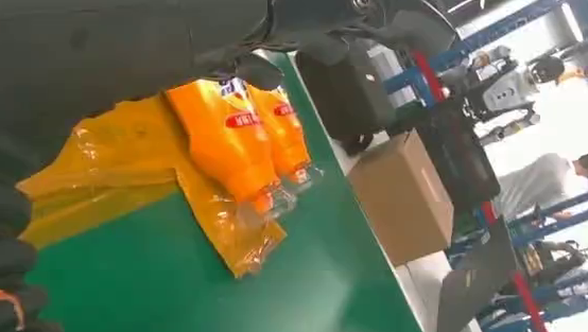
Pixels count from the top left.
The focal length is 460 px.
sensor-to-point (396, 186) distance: 898 mm.
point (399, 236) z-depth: 910 mm.
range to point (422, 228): 892 mm.
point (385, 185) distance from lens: 905 mm.
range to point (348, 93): 940 mm.
